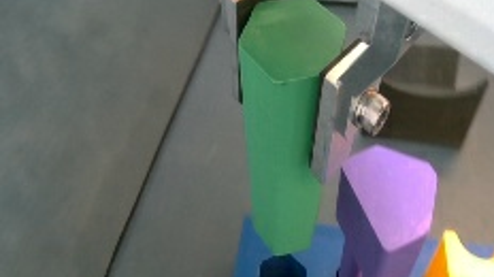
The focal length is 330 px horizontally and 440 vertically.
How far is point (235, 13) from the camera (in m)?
0.138
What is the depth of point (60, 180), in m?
0.332
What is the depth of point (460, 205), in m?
0.362
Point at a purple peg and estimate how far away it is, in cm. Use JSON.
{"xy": [386, 197], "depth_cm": 19.0}
